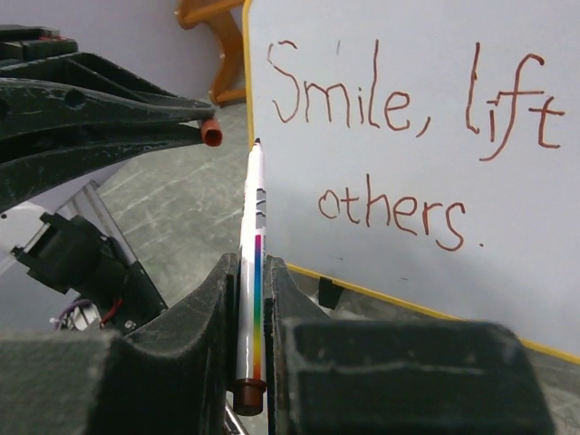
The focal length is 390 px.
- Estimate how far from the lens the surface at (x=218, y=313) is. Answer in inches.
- 3.6 inches
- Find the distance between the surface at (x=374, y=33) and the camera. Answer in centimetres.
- 30.5 centimetres
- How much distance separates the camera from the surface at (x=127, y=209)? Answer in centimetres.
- 66.1 centimetres
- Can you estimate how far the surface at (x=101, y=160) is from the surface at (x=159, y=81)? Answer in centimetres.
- 61.7 centimetres
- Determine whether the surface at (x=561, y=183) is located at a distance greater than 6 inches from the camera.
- yes
